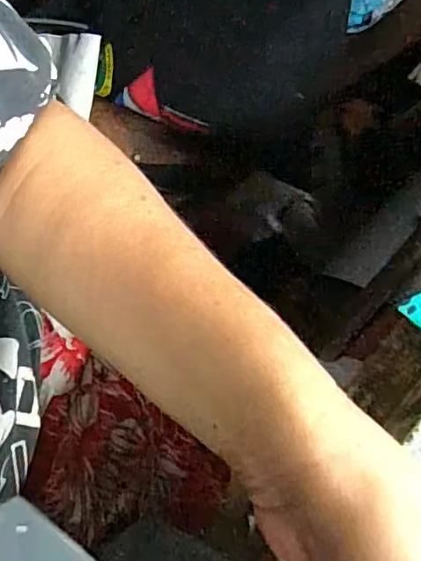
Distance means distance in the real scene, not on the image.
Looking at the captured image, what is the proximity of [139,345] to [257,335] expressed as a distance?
51mm

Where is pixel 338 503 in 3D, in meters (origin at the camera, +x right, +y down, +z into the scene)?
(0.034, 0.060, 0.179)

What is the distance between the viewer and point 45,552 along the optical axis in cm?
13.5

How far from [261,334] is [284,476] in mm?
44

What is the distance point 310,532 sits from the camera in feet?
0.62

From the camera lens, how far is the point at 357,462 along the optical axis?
0.18m

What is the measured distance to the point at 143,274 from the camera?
0.746 feet

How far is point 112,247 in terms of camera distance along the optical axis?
233 mm

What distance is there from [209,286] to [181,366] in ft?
0.10

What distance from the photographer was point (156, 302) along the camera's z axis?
8.82 inches

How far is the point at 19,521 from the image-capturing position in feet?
0.44

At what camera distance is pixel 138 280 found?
0.747 ft

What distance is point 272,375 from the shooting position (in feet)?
0.65

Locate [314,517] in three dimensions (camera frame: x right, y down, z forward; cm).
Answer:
(2.8, 6.6, 18.4)

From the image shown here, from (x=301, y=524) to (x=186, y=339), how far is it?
0.222 feet

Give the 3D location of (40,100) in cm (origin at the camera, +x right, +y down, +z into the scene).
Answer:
(-7.8, -8.3, 24.0)
